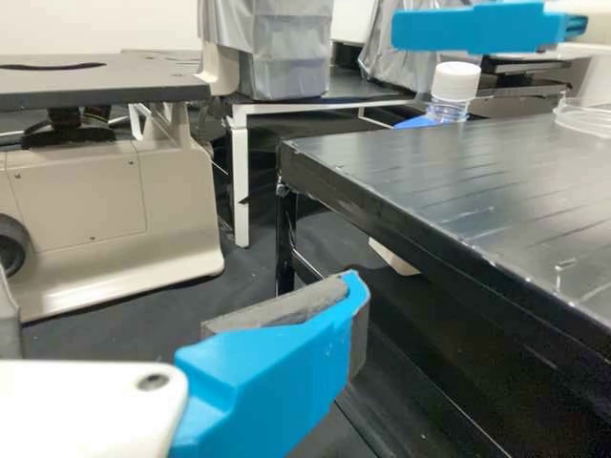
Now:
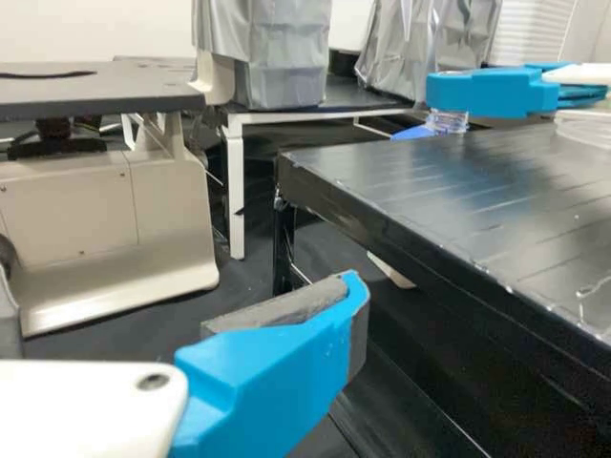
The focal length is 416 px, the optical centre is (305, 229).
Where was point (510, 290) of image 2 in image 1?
[493, 264]
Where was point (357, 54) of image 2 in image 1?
[360, 46]
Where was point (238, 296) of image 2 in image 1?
[242, 282]
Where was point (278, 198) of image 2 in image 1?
[280, 185]
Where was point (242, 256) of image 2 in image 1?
[246, 244]
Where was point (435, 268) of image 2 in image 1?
[427, 247]
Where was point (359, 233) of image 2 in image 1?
[358, 217]
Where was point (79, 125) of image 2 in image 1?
[89, 115]
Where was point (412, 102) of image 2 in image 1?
[414, 93]
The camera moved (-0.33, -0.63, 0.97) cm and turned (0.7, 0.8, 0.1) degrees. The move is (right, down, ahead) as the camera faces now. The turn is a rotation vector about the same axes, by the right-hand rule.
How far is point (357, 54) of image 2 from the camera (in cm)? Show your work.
In image 1: (360, 46)
Lens distortion: small
Corrected for the turn = (360, 46) rotated by (-0.7, -0.8, -0.1) degrees = (354, 52)
Parallax in x = 354 - 357 = -3 px, too small to triangulate
Estimated depth ≈ 62.8 cm
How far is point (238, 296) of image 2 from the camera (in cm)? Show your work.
In image 1: (242, 282)
Lens distortion: small
Corrected for the turn = (242, 282) rotated by (-0.7, -0.8, -0.1) degrees = (236, 287)
Parallax in y = 287 - 296 = -9 px, too small to triangulate
Estimated depth ≈ 39.0 cm
